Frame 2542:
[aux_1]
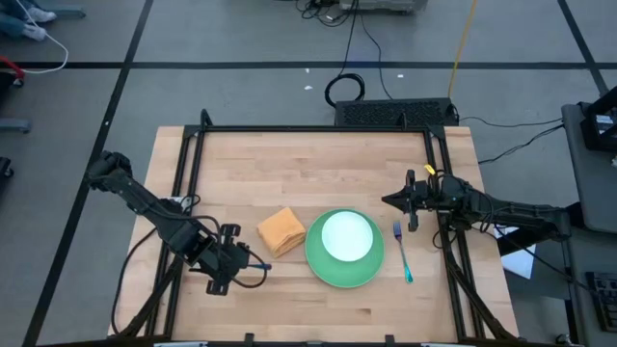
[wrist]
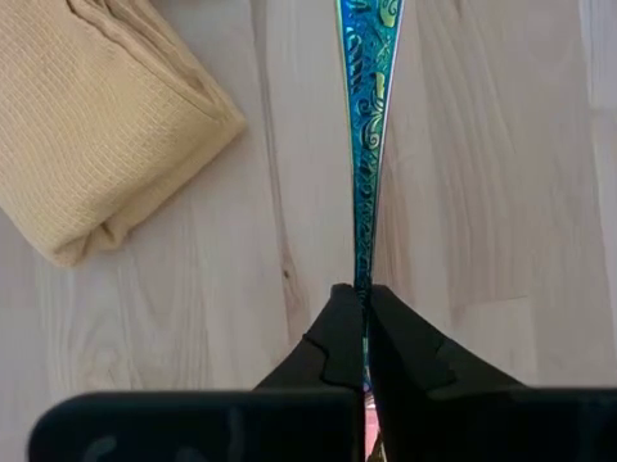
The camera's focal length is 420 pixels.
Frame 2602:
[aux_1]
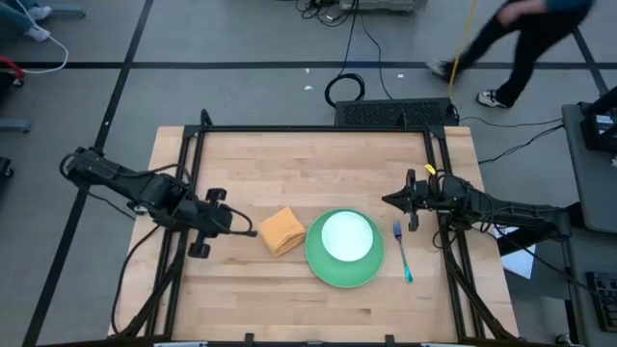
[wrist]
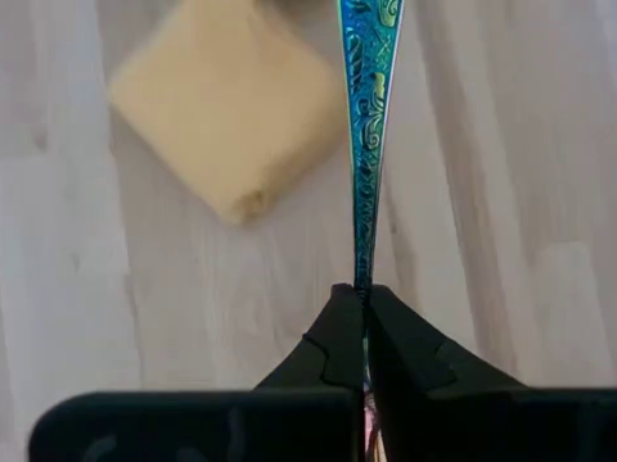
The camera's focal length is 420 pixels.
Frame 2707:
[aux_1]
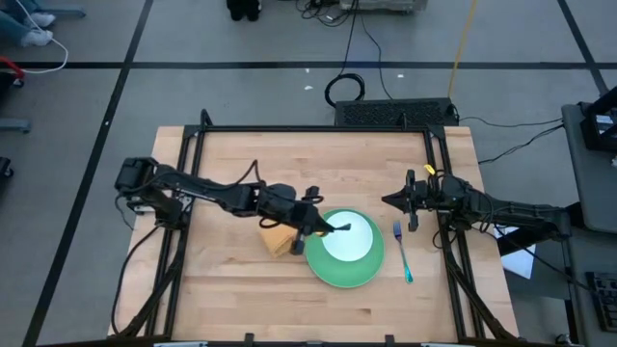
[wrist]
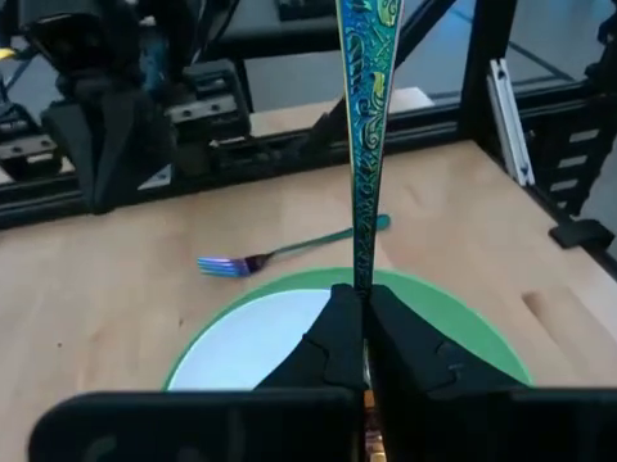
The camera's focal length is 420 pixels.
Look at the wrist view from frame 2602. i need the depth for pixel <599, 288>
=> 28.8 cm
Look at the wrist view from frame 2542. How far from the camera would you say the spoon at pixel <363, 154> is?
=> 9.1 cm
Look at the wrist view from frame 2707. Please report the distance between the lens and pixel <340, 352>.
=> 6.9 cm
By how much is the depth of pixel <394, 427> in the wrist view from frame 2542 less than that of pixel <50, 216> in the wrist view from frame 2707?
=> 42.7 cm
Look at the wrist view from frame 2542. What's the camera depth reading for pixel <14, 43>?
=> 19.5 cm
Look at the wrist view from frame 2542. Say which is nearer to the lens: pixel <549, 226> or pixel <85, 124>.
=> pixel <85, 124>
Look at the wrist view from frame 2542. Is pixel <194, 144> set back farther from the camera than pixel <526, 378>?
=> no
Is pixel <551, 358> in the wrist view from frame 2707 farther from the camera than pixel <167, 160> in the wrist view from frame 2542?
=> yes
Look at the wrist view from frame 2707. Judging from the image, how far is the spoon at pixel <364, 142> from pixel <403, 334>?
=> 4.0 cm
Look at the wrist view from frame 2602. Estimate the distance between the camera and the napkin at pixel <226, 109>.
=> 25.6 cm
